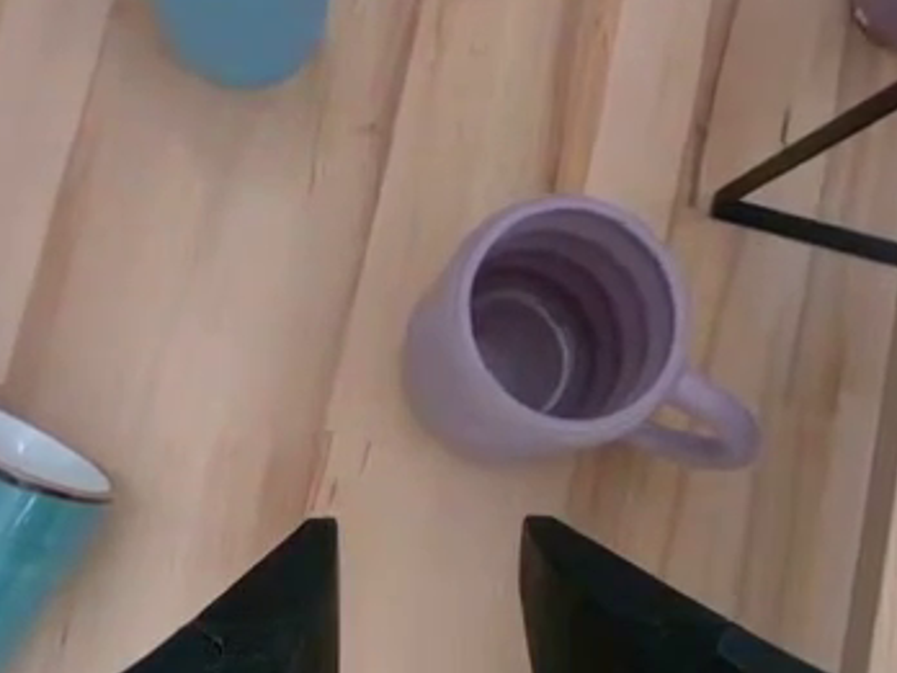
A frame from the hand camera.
The separation between the fingertips and the ribbed lavender mug near x=560, y=333 measures 27 centimeters.
